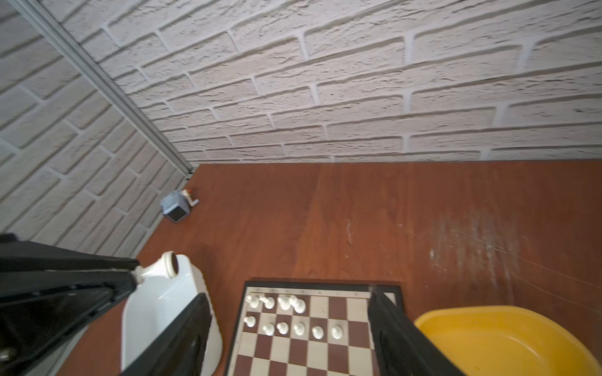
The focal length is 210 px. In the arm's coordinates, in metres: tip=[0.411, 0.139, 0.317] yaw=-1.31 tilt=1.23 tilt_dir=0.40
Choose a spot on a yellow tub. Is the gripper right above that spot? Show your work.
Yellow tub: pixel (498, 340)
Where the gripper would land: (362, 359)
Gap right in the picture: about 0.172 m
Gap up in the picture: about 0.013 m
Picture right, in the arm's axes = (cos(yaw), sin(yaw)) = (cos(-1.31), sin(-1.31)) = (0.258, -0.966)
Picture up, in the arm's axes = (-sin(yaw), cos(yaw)) = (0.966, 0.258)
Move = gap right * picture right + gap up * picture up = 0.172 * (0.258, -0.966) + 0.013 * (0.966, 0.258) = (0.057, -0.163) m
Target = tip + move = (0.411, 0.139) + (0.057, -0.163) = (0.468, -0.024) m
Distance to move = sqrt(0.057^2 + (-0.163)^2) = 0.173 m
Lined up (within 0.02 m)? 0.173 >= 0.02, so no
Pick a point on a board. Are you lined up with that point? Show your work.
Board: pixel (289, 354)
Where the gripper would land: (362, 359)
Gap right in the picture: about -0.112 m
Gap up in the picture: about 0.009 m
Picture right, in the arm's axes = (cos(yaw), sin(yaw)) = (cos(-1.31), sin(-1.31)) = (0.258, -0.966)
Picture up, in the arm's axes = (-sin(yaw), cos(yaw)) = (0.966, 0.258)
Move = gap right * picture right + gap up * picture up = -0.112 * (0.258, -0.966) + 0.009 * (0.966, 0.258) = (-0.020, 0.111) m
Target = tip + move = (0.411, 0.139) + (-0.020, 0.111) = (0.391, 0.250) m
Distance to move = sqrt((-0.020)^2 + 0.111^2) = 0.113 m
Lined up (within 0.02 m)? 0.113 >= 0.02, so no
